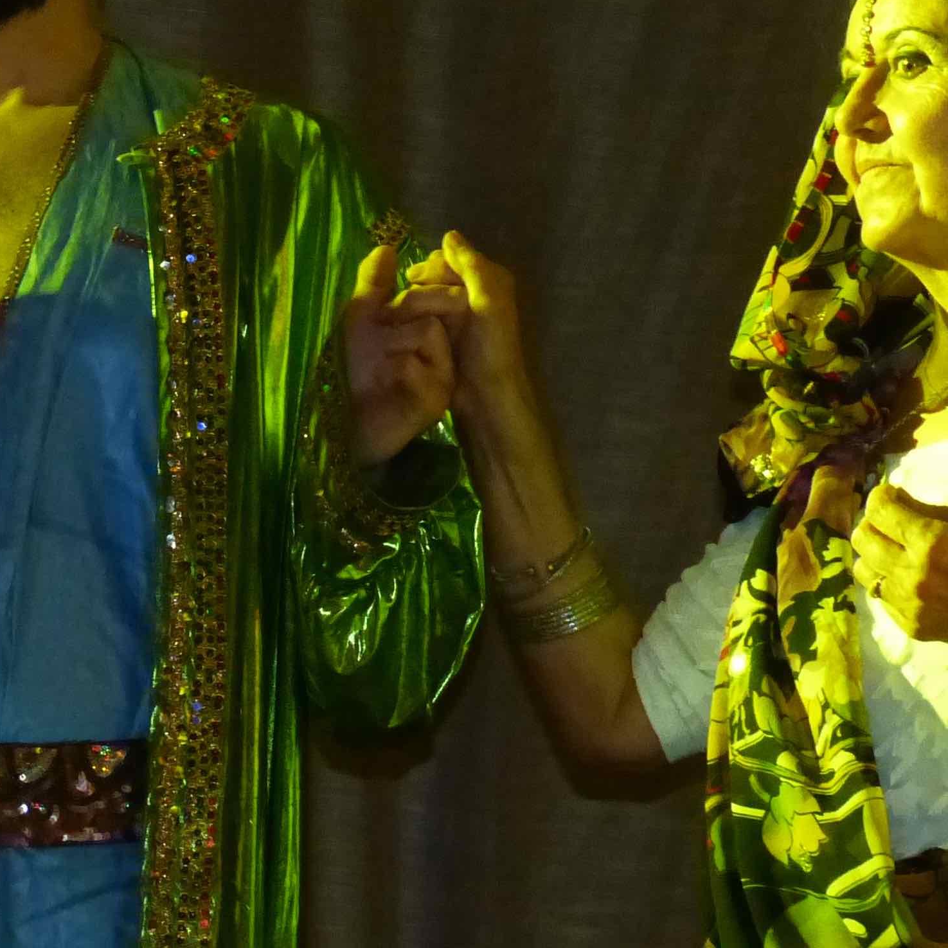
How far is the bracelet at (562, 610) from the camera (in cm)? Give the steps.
Endpoints: (512, 641), (611, 580)
Actual span ≈ 7.4 cm
Span in pixels = √((611 - 512)² + (641 - 580)²) = 116 px
Focal length ≈ 8970 px
Distance = focal length · actual span / span in pixels = 8970 · 7.4 / 116 = 572.2 cm
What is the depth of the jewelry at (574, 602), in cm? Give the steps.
Endpoints: (513, 642), (611, 578)
Actual span ≈ 7.4 cm
Span in pixels = √((611 - 513)² + (642 - 578)²) = 117 px
Distance = focal length · actual span / span in pixels = 8970 · 7.4 / 117 = 567.3 cm
